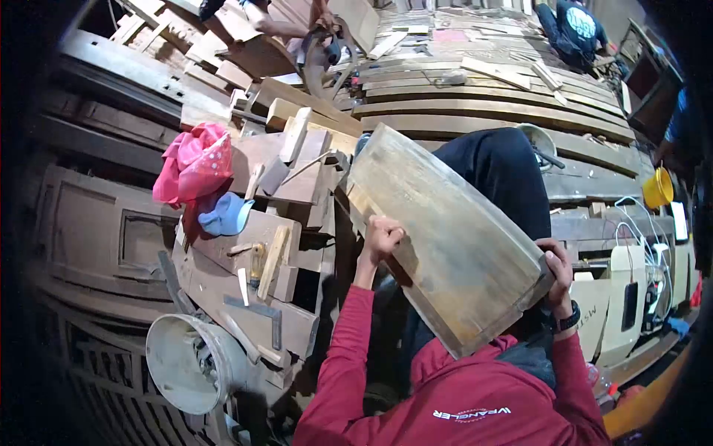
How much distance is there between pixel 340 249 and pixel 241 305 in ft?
1.269

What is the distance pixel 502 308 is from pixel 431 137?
114.7 centimetres

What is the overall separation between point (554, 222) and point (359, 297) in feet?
2.437

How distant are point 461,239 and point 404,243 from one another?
0.139 meters

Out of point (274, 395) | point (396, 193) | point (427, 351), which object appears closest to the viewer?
point (427, 351)

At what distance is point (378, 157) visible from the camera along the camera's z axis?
0.584 metres

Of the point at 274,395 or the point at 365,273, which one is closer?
the point at 365,273

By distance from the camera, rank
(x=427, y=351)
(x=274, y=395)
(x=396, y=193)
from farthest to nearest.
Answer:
(x=274, y=395)
(x=396, y=193)
(x=427, y=351)

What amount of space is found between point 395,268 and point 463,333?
218 millimetres

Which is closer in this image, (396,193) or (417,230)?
(417,230)

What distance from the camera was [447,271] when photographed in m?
0.418

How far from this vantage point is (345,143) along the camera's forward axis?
1.026 metres

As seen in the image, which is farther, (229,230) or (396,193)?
(229,230)

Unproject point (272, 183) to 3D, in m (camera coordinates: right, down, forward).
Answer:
(-0.272, -0.104, 0.631)

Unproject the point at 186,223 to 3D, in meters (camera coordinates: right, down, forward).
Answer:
(-0.805, 0.018, 0.796)

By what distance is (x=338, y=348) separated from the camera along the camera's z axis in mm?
428

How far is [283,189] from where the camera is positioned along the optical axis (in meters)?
0.615

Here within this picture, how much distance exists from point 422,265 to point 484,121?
1.091m

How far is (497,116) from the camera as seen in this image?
1071 mm

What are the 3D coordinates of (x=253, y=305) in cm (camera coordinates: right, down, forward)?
(-31.7, 24.8, 56.1)

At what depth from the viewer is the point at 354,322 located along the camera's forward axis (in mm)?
458

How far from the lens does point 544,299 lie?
0.335 metres

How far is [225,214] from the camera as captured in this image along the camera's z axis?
2.162 ft
